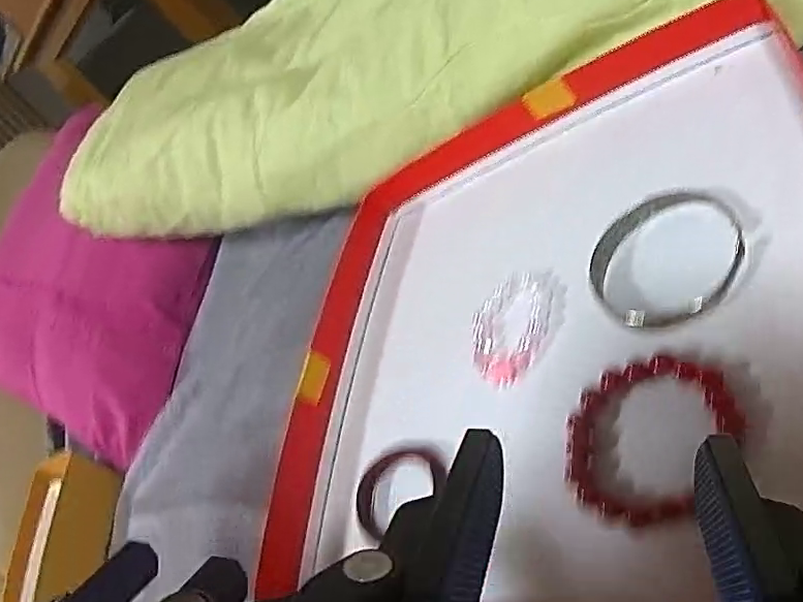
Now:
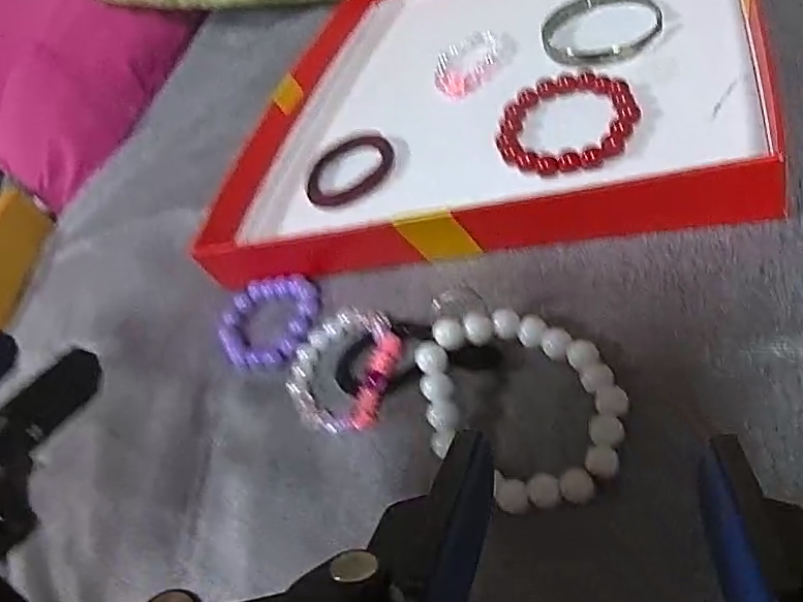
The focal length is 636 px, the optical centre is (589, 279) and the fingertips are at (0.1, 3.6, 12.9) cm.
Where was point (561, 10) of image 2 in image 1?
[610, 233]
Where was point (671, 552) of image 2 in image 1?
out of view
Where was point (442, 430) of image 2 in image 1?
out of view
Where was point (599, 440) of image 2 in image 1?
out of view
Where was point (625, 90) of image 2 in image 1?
[718, 376]
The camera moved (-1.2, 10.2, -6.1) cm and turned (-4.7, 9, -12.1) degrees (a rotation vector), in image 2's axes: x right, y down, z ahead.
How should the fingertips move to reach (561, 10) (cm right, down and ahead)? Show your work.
Match in image 1: (610, 233)
Lens distortion: too large to triangulate
Estimated depth ≈ 32.1 cm
Right of the camera ≈ -1.5 cm
Down from the camera ≈ -14.5 cm
Offset = (right, down, depth) - fingertips = (-1.5, -14.5, 32.1) - (0.1, 3.6, 12.9) = (-1.6, -18.1, 19.2) cm
Between the fingers? no
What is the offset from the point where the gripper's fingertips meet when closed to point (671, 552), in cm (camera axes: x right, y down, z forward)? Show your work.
Match in image 1: out of view, so can't triangulate
Estimated depth ≈ 15.7 cm
Right of the camera ≈ 2.2 cm
Down from the camera ≈ 7.3 cm
Offset = (right, down, depth) - fingertips = (2.2, 7.3, 15.7) - (0.1, 3.6, 12.9) = (2.1, 3.7, 2.8) cm
Between the fingers? no
